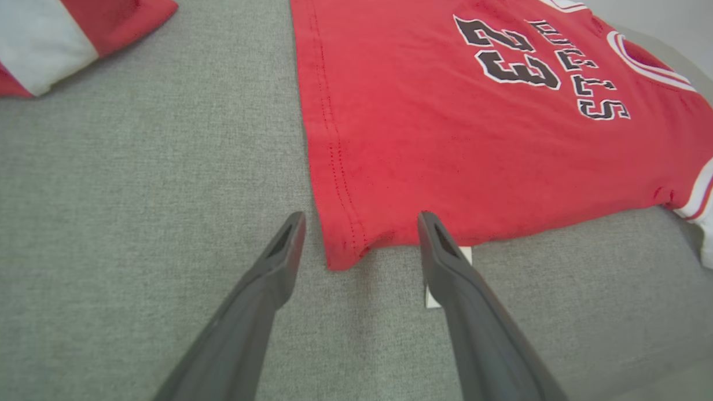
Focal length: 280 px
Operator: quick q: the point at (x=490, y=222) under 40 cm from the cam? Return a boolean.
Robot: True
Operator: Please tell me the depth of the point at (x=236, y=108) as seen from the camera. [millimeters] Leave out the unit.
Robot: 152
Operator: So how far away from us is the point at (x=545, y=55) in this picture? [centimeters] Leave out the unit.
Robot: 24.7
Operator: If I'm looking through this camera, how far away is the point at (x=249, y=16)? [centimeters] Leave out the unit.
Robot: 18.9
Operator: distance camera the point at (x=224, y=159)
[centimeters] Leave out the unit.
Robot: 13.9
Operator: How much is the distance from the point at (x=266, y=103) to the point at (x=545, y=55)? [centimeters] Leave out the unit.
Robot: 25.3
